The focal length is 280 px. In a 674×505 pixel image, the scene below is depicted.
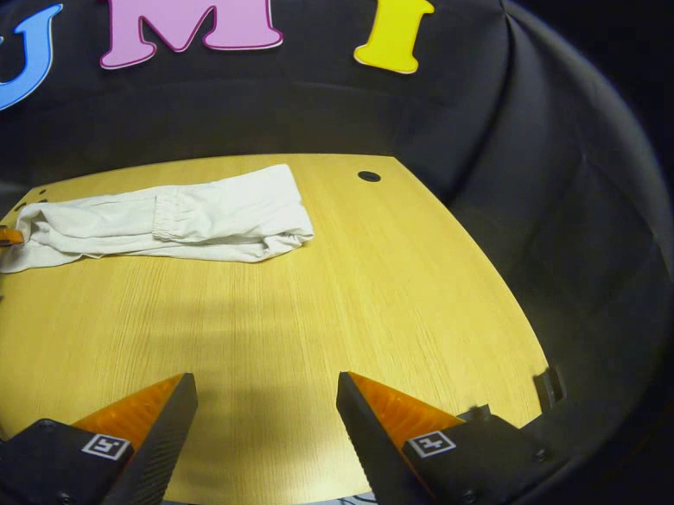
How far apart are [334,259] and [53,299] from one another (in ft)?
1.542

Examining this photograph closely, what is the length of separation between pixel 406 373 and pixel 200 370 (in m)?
0.244

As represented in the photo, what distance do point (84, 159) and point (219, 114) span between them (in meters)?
0.384

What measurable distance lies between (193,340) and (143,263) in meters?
0.181

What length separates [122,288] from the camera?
0.308m

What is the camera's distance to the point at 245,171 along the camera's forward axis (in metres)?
0.588

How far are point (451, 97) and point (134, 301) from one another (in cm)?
89.3

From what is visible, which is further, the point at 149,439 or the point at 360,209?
the point at 360,209

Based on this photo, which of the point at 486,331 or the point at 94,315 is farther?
the point at 486,331

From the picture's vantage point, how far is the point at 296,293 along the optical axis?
367mm

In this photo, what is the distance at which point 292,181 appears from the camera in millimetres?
508

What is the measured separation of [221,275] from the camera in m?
0.367

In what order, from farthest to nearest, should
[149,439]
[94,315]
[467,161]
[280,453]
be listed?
[467,161] → [94,315] → [280,453] → [149,439]

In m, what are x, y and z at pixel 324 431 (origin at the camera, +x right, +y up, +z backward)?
(0.001, -0.210, -0.234)

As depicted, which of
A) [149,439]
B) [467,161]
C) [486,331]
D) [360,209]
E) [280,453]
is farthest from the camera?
[467,161]

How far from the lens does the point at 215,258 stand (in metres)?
0.384

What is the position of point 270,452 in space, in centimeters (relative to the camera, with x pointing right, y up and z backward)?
(-5.0, -22.8, -20.3)

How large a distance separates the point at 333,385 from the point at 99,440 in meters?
0.264

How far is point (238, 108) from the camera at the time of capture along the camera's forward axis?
516mm

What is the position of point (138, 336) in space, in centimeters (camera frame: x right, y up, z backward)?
(-24.0, -12.1, -26.3)

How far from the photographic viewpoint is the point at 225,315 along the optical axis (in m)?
0.319

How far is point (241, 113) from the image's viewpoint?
531mm

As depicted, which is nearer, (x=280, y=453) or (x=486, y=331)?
(x=280, y=453)
